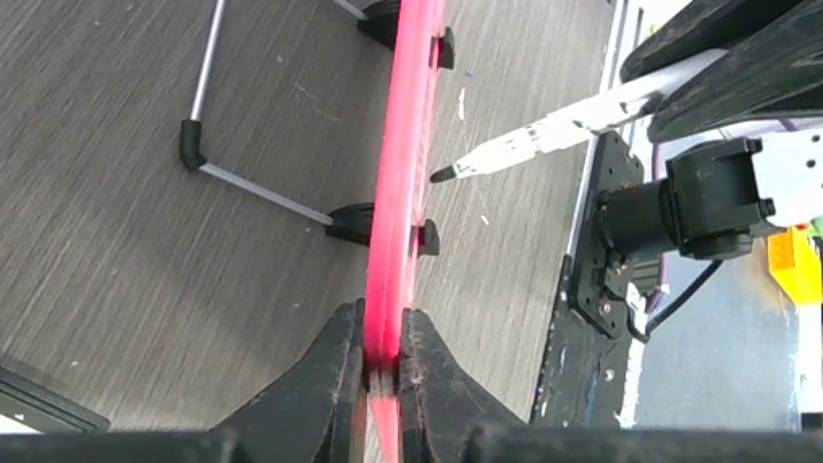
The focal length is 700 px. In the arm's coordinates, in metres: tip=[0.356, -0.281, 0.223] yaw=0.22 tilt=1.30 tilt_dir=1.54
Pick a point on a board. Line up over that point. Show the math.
Board: at (401, 178)
Going straight down, the gripper lands at: (75, 395)
Error right in the picture ≈ -0.023 m, ignoring height (the point only appears right of the landing spot because of the viewpoint)
Error up in the picture ≈ 0.014 m
Picture right, in the arm's axes = (cos(yaw), sin(yaw)) = (cos(0.22), sin(0.22)) = (0.976, 0.218)
Picture up, in the arm's axes = (-sin(yaw), cos(yaw)) = (-0.218, 0.976)
Move = error right × picture right + error up × picture up = -0.023 × (0.976, 0.218) + 0.014 × (-0.218, 0.976) = (-0.025, 0.009) m
Target = tip + move = (0.356, -0.281) + (-0.025, 0.009) = (0.331, -0.272) m
Distance to move = √((-0.025)² + 0.009²) = 0.027 m
Lined up to begin with (within 0.02 m)? 0.027 ≥ 0.02, so no
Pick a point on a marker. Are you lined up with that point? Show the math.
Marker: at (624, 102)
Going straight down, the gripper lands at: (75, 395)
Error right in the picture ≈ 0.056 m
Error up in the picture ≈ 0.059 m
Picture right, in the arm's axes = (cos(yaw), sin(yaw)) = (cos(0.22), sin(0.22)) = (0.976, 0.218)
Picture up, in the arm's axes = (-sin(yaw), cos(yaw)) = (-0.218, 0.976)
Move = error right × picture right + error up × picture up = 0.056 × (0.976, 0.218) + 0.059 × (-0.218, 0.976) = (0.042, 0.070) m
Target = tip + move = (0.356, -0.281) + (0.042, 0.070) = (0.398, -0.211) m
Distance to move = √(0.042² + 0.070²) = 0.082 m
Lined up (within 0.02 m)? 0.082 ≥ 0.02, so no
